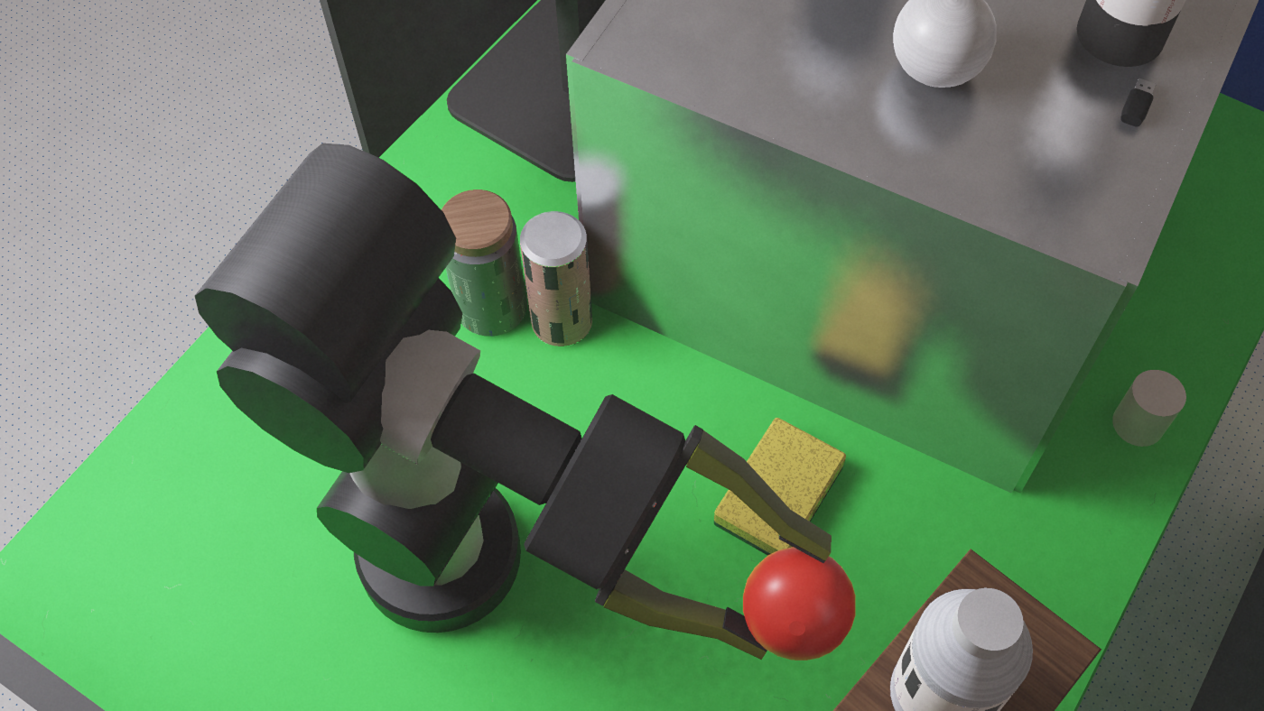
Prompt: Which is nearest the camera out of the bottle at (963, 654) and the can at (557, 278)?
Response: bottle

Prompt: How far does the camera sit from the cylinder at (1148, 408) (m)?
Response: 1.103

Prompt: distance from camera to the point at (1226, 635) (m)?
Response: 1.702

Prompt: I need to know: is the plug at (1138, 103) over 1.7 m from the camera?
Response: No.

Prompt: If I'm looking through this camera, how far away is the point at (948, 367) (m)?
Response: 1.026

